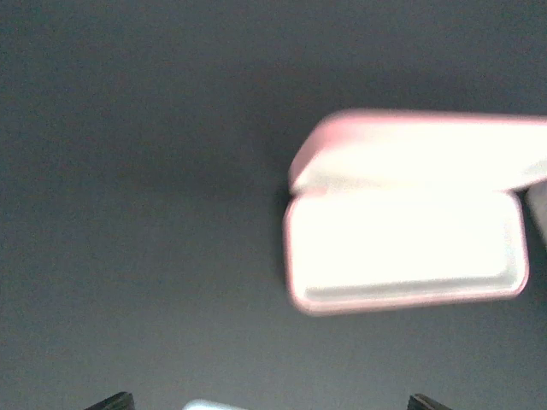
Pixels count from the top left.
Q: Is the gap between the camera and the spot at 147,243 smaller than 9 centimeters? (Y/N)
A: N
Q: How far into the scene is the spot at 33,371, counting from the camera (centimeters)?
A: around 19 centimeters
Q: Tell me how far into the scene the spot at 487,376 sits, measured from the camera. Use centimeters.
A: around 25 centimeters
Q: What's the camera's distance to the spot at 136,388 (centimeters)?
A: around 20 centimeters
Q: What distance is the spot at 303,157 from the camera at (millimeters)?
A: around 177 millimeters
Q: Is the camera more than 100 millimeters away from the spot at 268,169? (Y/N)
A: Y
